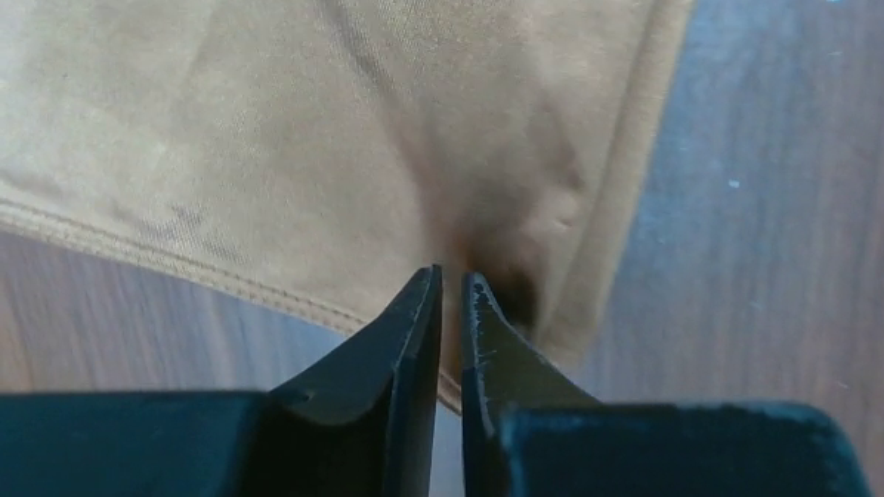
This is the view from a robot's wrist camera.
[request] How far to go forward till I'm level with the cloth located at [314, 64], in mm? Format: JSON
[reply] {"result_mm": 43}
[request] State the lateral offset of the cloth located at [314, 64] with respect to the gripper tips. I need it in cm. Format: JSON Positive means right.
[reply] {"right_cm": -3.5}
